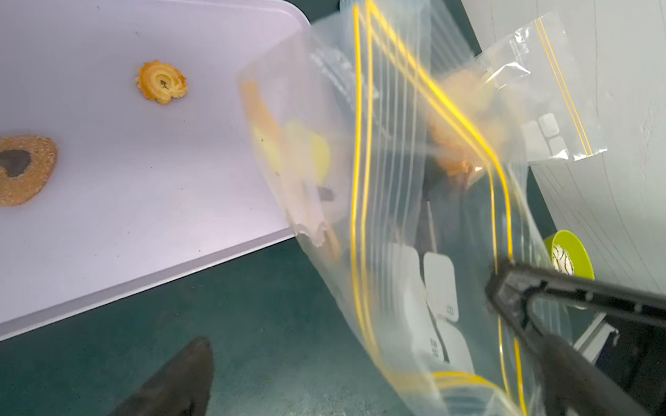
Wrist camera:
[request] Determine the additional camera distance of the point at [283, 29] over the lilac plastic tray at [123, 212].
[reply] roughly 11.5 cm
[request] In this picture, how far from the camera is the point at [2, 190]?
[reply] roughly 28.0 cm
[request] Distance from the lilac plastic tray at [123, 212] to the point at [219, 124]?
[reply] roughly 11.3 cm
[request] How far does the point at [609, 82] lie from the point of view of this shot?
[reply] roughly 52.7 cm
